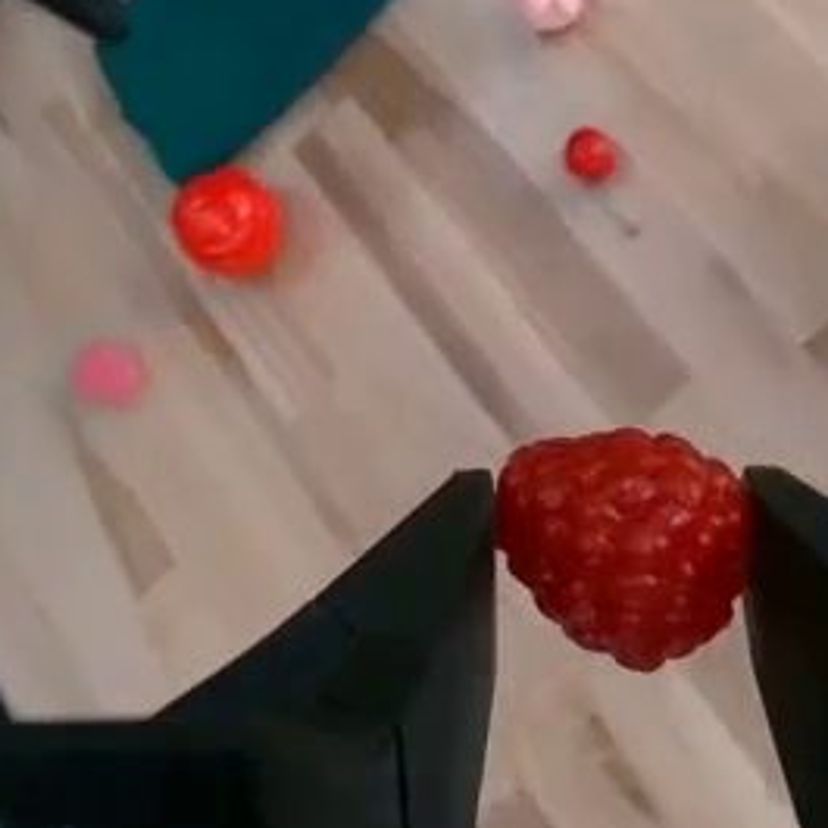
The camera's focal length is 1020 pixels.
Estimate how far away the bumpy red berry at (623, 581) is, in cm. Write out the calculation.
Real span ≈ 2.4 cm
Edge pixels: (623, 429), (623, 667)
Apparent span = 667 - 429 = 238 px
Distance from the camera = focal length * real span / apparent span = 1020 * 2.4 / 238 = 10.3 cm
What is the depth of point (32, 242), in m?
0.568
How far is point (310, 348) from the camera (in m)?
0.510
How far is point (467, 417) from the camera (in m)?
0.481
